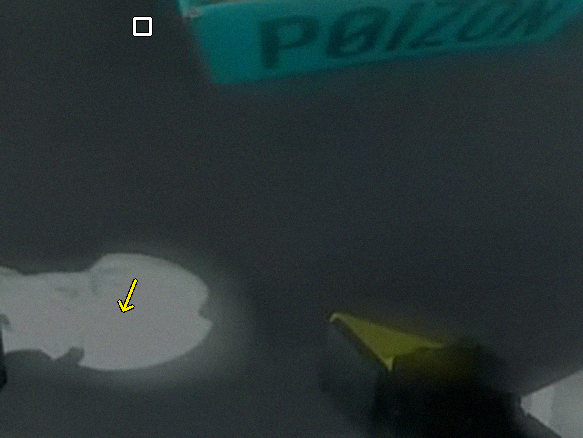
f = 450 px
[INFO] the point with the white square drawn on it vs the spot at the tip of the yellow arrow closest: spot at the tip of the yellow arrow
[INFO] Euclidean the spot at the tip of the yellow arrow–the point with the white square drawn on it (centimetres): 29
